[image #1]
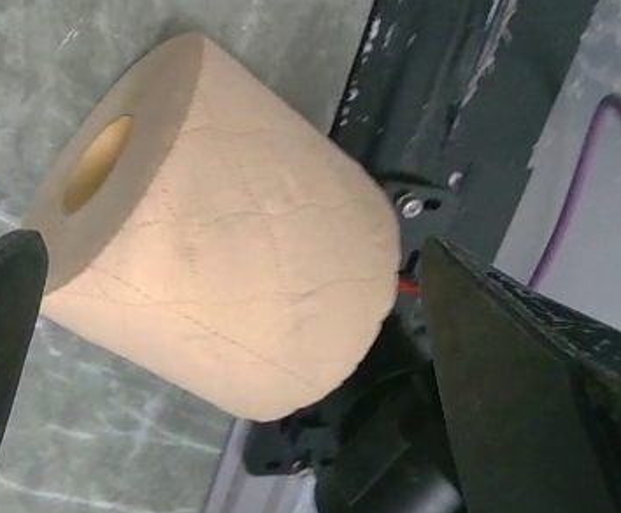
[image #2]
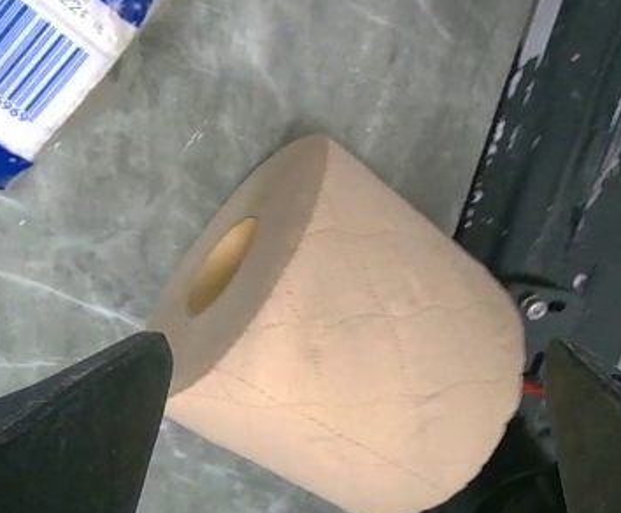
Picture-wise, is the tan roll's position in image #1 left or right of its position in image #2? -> left
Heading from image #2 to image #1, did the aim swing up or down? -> down
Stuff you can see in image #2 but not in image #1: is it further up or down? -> up
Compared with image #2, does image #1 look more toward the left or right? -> right
